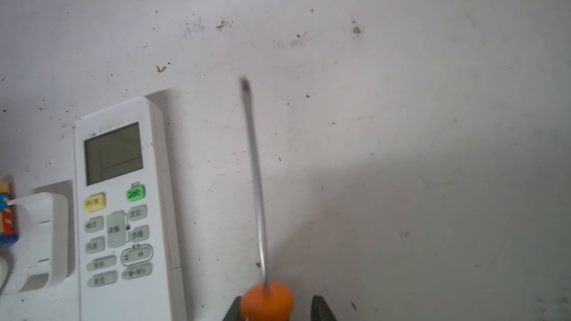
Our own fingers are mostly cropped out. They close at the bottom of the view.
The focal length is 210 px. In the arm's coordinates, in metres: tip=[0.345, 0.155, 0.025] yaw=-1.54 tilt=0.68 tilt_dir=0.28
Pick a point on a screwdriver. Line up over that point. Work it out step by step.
Screwdriver: at (266, 303)
Where the gripper would land: (277, 307)
Offset right in the image ≈ -0.001 m
Offset up in the image ≈ 0.007 m
Image right, in the arm's axes = (cos(yaw), sin(yaw)) = (cos(-1.54), sin(-1.54)) = (0.031, -1.000)
Image up, in the arm's axes = (-sin(yaw), cos(yaw)) = (1.000, 0.031)
Move = offset right × image right + offset up × image up = -0.001 × (0.031, -1.000) + 0.007 × (1.000, 0.031) = (0.007, 0.001) m
Target = tip + move = (0.345, 0.155) + (0.007, 0.001) = (0.352, 0.156) m
Distance to move = √(0.007² + 0.001²) = 0.007 m
Lined up to begin with (within 0.02 m)? 0.007 < 0.02, so yes
